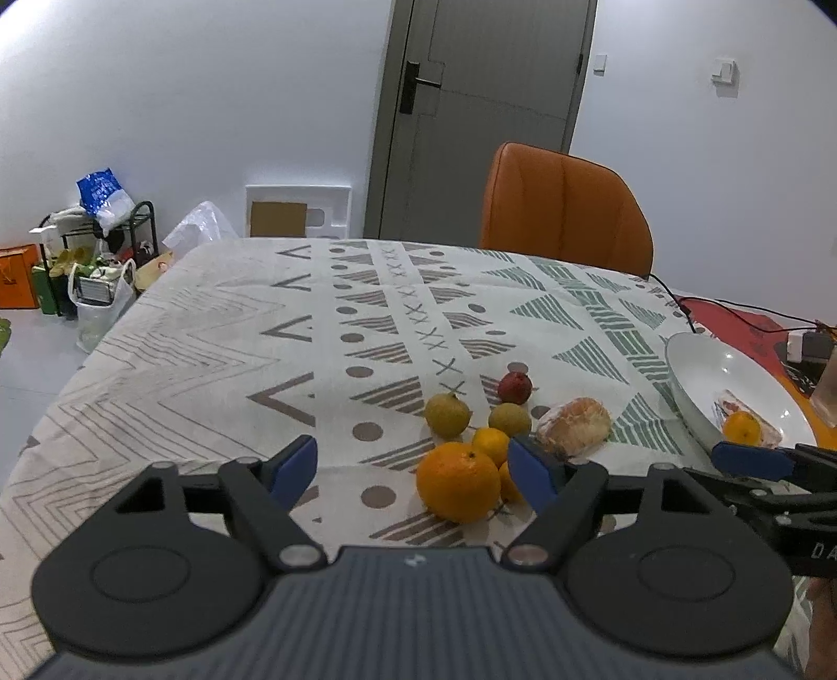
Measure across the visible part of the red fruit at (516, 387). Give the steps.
True size ≈ 2.5 cm
Endpoints: (497, 386), (532, 389)
Size in the image = sqrt((532 - 497)^2 + (389 - 386)^2) = 35 px
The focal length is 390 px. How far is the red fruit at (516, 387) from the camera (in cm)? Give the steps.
Distance = focal length * true size / size in the image = 390 * 2.5 / 35 = 27.9 cm
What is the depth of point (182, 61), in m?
1.06
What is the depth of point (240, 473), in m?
0.09
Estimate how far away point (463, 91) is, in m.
1.37
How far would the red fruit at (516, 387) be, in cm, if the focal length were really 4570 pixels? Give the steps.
Distance = focal length * true size / size in the image = 4570 * 2.5 / 35 = 326.4 cm
